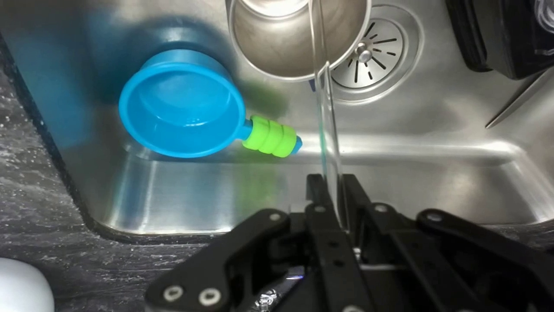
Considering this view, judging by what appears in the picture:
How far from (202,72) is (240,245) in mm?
205

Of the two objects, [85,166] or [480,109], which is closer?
[85,166]

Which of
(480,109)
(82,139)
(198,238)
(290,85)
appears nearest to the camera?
(82,139)

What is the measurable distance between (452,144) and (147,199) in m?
0.402

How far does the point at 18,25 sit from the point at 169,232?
0.209 meters

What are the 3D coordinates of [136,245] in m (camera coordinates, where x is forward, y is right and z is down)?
(0.299, -0.131, 0.082)

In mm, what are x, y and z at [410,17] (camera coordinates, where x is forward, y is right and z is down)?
(309, 129, -136)

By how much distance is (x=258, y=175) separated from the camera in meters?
0.388

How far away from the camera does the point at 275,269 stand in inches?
4.82

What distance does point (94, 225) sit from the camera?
273 mm

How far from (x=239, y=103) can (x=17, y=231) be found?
0.688ft

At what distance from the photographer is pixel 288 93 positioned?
36.5 cm

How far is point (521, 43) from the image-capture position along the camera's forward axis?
0.907ft

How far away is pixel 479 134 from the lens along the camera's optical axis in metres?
0.437

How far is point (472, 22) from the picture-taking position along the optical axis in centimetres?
28.6

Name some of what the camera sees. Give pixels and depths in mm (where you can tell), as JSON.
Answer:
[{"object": "blue cup", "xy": [181, 108], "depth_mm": 351}, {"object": "clear straw", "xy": [326, 116]}]

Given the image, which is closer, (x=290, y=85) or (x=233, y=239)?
(x=233, y=239)

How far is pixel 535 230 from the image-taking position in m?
0.394
